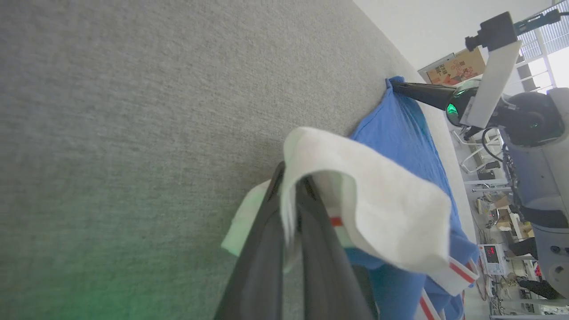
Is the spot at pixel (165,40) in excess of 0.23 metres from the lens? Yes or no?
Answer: No.
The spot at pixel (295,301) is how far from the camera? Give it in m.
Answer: 0.113 metres.
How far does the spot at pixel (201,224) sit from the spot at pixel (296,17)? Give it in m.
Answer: 0.165 metres.
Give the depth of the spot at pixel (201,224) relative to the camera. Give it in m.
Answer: 0.089 metres.
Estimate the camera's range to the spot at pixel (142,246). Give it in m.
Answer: 0.075 metres.
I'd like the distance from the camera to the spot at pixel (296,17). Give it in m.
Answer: 0.170 metres.
